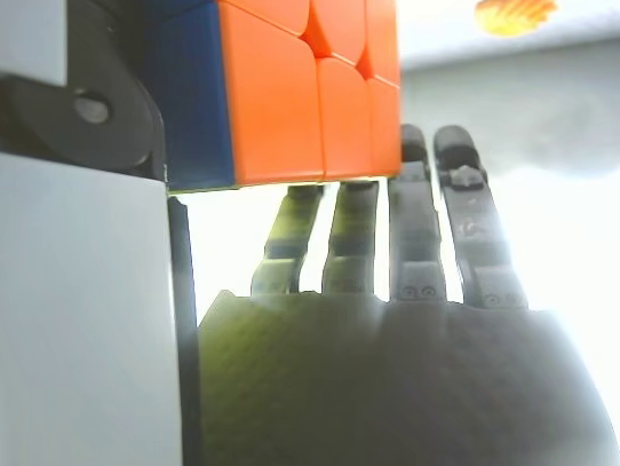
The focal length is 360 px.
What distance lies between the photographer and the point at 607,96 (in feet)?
0.979

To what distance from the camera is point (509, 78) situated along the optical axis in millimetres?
333

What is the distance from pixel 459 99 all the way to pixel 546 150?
0.096 metres

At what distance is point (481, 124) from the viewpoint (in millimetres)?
349

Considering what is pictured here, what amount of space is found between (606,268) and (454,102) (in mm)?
210

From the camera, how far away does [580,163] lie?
1.033ft

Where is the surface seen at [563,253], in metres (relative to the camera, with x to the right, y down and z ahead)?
(0.239, 0.019, 0.330)

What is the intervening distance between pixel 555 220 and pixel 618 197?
0.053 metres

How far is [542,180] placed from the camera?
0.331m

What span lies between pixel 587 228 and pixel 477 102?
156 millimetres

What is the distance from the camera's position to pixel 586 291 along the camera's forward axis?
0.324 m

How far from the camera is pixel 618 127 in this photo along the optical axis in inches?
11.73

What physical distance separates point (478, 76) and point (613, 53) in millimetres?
110

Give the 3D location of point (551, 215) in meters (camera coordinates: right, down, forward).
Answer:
(0.229, -0.016, 0.331)

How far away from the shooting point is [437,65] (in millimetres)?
363

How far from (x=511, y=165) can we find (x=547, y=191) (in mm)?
40

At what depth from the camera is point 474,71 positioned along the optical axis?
347 millimetres

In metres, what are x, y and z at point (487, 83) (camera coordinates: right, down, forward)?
(0.174, -0.147, 0.342)
